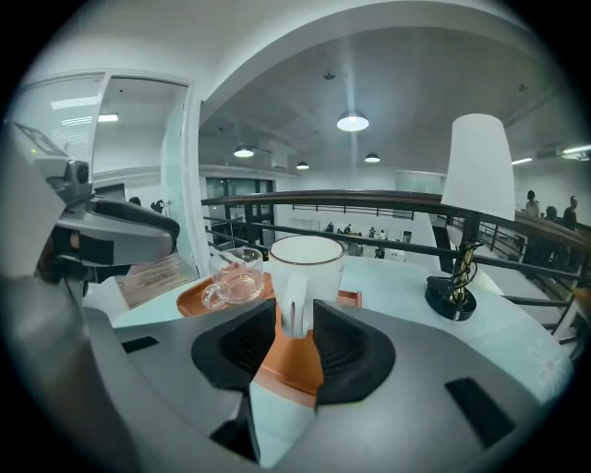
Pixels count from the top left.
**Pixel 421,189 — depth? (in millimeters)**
4042mm.

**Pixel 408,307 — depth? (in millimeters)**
222mm.

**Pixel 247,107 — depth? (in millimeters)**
2488mm.

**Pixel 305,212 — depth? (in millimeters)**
6837mm.

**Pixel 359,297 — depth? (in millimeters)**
173mm.

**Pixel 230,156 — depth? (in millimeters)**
3879mm.

